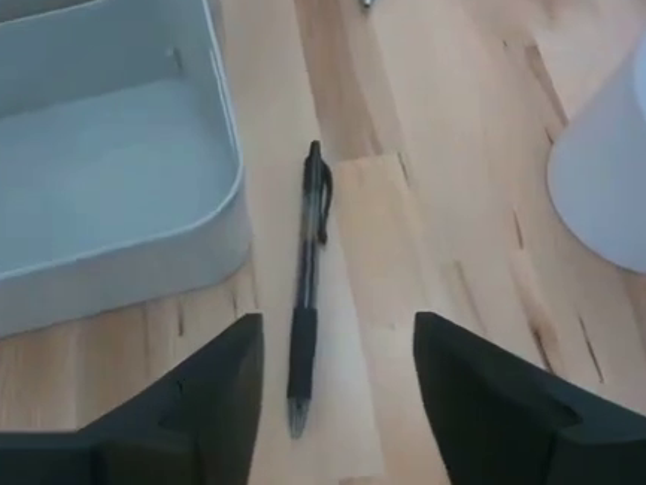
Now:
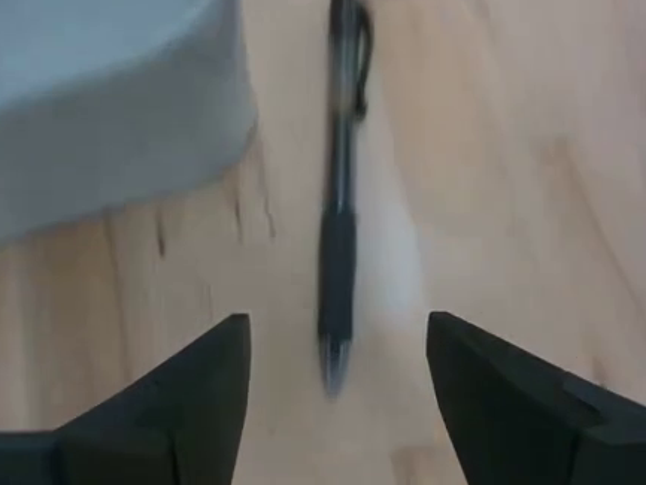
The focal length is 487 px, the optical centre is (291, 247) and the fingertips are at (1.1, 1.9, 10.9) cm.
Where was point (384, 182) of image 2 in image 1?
[336, 289]
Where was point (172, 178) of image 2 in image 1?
[193, 282]
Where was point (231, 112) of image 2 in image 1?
[236, 244]
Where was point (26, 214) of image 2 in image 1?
[89, 301]
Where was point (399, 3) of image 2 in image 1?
[348, 164]
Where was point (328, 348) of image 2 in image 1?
[294, 405]
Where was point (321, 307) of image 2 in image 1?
[290, 375]
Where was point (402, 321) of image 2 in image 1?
[346, 385]
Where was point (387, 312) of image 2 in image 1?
[336, 379]
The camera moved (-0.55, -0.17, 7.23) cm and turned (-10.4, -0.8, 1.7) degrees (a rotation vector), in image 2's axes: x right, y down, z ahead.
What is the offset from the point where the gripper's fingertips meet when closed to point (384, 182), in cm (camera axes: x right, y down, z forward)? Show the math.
Match in image 1: (336, 289)
Lens distortion: small
With the camera's turn undone = (336, 289) rotated by (10.4, 0.8, -1.7) degrees = (343, 199)
Parallax in x = 343 - 384 = -41 px
Pixels from centre = 343 - 291 = 52 px
Depth = (focal length * move right - pixels from centre * move ahead) / parallax = (487 * (-0.55) - 52 * 7.23) / (-41) = (-267.85 - 375.96) / (-41) = -643.81 / (-41) = 15.7 cm
Right of the camera = (x - centre x) * depth / focal length = (384 - 291) * 15.7 / 487 = 3.0 cm
Down from the camera = (y - centre y) * depth / focal length = (182 - 247) * 15.7 / 487 = -2.1 cm
From the fingertips = (right, down, depth) - fingertips = (3.0, -2.1, 15.7) - (1.1, 1.9, 10.9) = (1.9, -4.0, 4.8) cm
Between the fingers? no
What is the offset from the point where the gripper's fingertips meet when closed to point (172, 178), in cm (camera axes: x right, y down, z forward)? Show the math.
Match in image 1: (193, 282)
Lens distortion: small
With the camera's turn undone = (193, 282) rotated by (10.4, 0.8, -1.7) degrees = (200, 196)
Parallax in x = 200 - 172 = 28 px
Pixels from centre = 200 - 291 = -91 px
Depth = (focal length * move right - pixels from centre * move ahead) / parallax = (487 * (-0.55) - (-91) * 7.23) / 28 = (-267.85 - (-657.93)) / 28 = 390.08 / 28 = 13.9 cm
Right of the camera = (x - centre x) * depth / focal length = (172 - 291) * 13.9 / 487 = -3.4 cm
Down from the camera = (y - centre y) * depth / focal length = (178 - 247) * 13.9 / 487 = -2.0 cm
From the fingertips = (right, down, depth) - fingertips = (-3.4, -2.0, 13.9) - (1.1, 1.9, 10.9) = (-4.5, -3.9, 3.0) cm
Between the fingers? no
